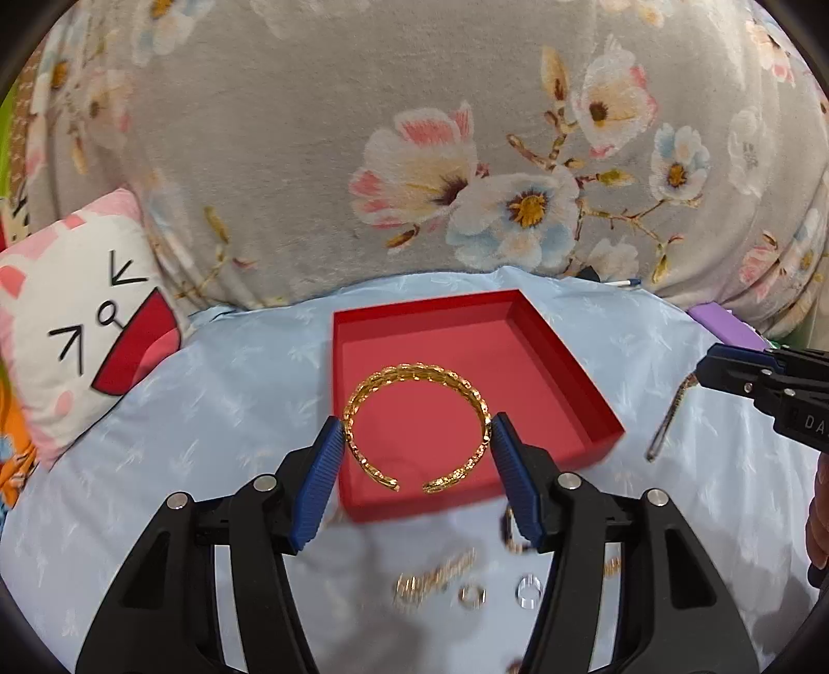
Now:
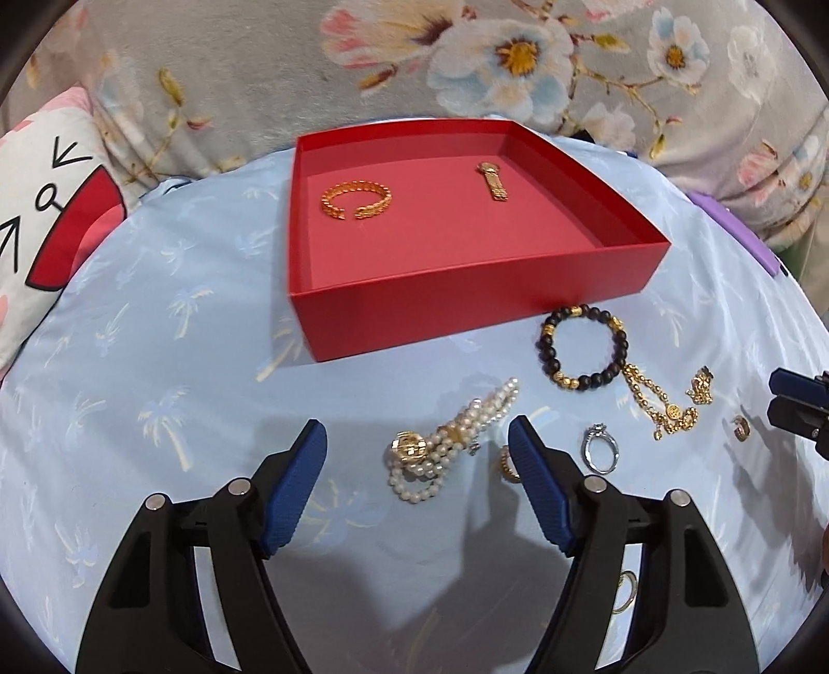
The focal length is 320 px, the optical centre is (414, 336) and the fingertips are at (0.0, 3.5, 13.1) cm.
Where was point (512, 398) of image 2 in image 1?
[472, 560]
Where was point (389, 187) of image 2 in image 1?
[414, 373]
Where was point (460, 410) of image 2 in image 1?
[438, 564]
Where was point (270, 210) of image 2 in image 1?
[313, 379]
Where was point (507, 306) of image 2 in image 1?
[490, 488]
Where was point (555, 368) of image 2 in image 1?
[508, 537]
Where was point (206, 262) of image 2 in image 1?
[264, 422]
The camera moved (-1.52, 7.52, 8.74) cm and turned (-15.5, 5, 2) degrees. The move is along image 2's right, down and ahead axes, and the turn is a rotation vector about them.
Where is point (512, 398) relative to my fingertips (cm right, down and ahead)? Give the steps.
Match in image 1: (472, 560)
Lens distortion: too large to triangulate
Depth by eye ≈ 13.7 cm
Right of the camera ≈ 4.4 cm
Down from the camera ≈ 2.8 cm
Offset = (right, down, depth) - fingertips = (4.4, 2.8, 13.7) - (0.0, 3.5, 13.1) = (4.4, -0.7, 0.6) cm
Between the fingers? maybe
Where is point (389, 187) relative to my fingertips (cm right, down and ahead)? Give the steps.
Match in image 1: (414, 373)
Lens distortion: too large to triangulate
Depth by eye ≈ 27.0 cm
Right of the camera ≈ -2.3 cm
Down from the camera ≈ -13.7 cm
Offset = (right, down, depth) - fingertips = (-2.3, -13.7, 27.0) - (0.0, 3.5, 13.1) = (-2.3, -17.2, 13.9) cm
Between the fingers? no
